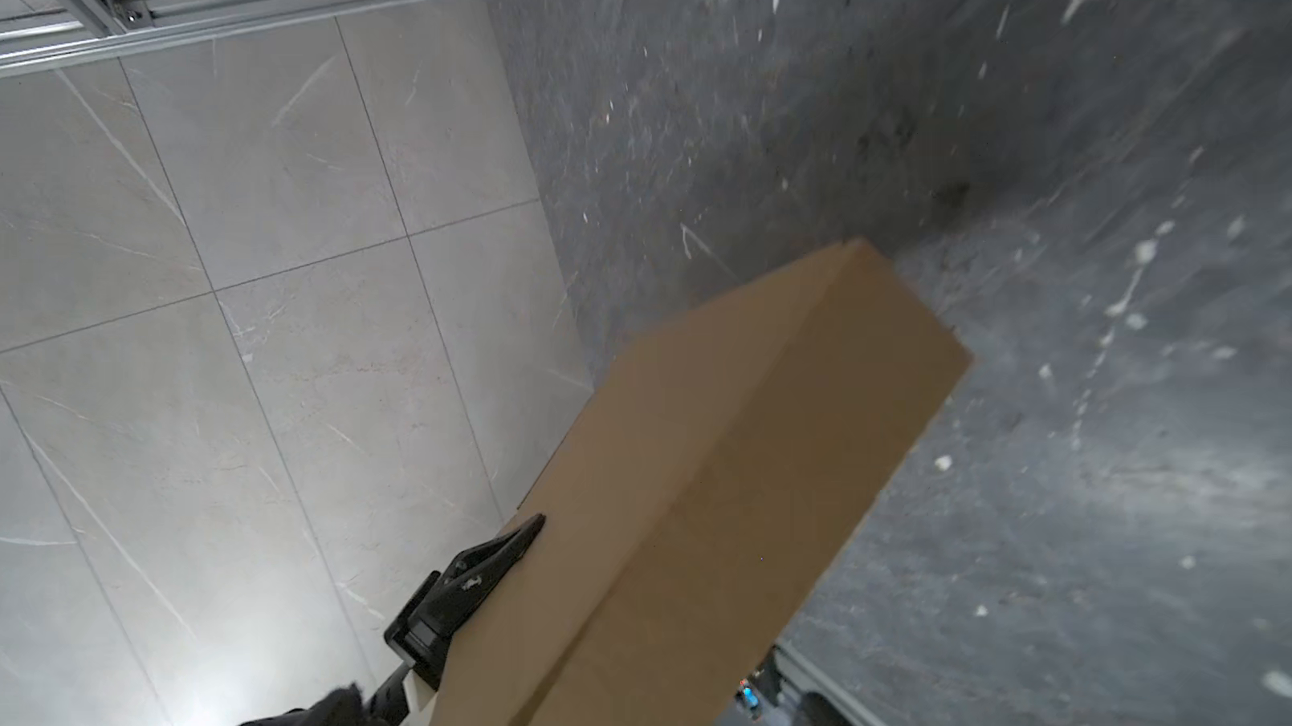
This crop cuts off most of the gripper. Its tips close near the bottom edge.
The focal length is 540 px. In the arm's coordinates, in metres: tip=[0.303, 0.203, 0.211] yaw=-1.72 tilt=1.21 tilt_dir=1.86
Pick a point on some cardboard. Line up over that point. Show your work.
Cardboard: at (751, 421)
Going straight down, the gripper lands at: (1277, 378)
Error right in the picture: about -0.050 m
Error up in the picture: about -0.014 m
Picture right, in the arm's axes = (cos(yaw), sin(yaw)) = (cos(-1.72), sin(-1.72)) = (-0.149, -0.989)
Picture up, in the arm's axes = (-sin(yaw), cos(yaw)) = (0.989, -0.149)
Move = error right * picture right + error up * picture up = -0.050 * (-0.149, -0.989) + (-0.014) * (0.989, -0.149) = (-0.006, 0.052) m
Target = tip + move = (0.303, 0.203) + (-0.006, 0.052) = (0.297, 0.255) m
Distance to move = sqrt((-0.006)^2 + 0.052^2) = 0.052 m
Lined up before moving (within 0.02 m)? 0.052 >= 0.02, so no
